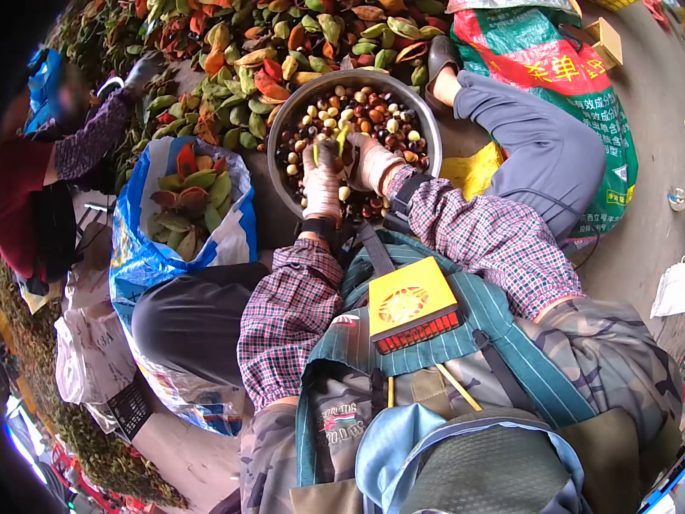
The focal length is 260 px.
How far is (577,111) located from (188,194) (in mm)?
842

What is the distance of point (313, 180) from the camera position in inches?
15.42

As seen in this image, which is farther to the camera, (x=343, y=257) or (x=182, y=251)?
(x=182, y=251)

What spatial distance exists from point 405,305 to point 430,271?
0.052 m

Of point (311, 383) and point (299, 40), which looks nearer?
point (311, 383)

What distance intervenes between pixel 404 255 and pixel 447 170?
33.7 centimetres

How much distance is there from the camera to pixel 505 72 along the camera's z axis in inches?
15.64

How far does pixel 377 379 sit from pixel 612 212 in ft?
2.072

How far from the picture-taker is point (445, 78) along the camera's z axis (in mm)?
443

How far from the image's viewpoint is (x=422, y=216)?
327 millimetres

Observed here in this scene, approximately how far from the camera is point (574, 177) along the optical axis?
22.7cm

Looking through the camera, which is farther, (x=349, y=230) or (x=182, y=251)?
(x=182, y=251)

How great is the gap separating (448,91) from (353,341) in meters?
0.530

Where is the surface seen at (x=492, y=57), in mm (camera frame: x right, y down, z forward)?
(303, -437, 376)

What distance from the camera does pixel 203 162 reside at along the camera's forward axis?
0.548m

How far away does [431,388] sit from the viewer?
7.10 inches

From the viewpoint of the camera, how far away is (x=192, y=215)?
51.7 cm

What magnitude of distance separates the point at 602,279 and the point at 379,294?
2.514 feet

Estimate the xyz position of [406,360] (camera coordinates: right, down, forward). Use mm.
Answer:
(54, 90, 210)

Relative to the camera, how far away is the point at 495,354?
0.532 feet

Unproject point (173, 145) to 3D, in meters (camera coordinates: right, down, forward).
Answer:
(-0.426, -0.270, 0.510)
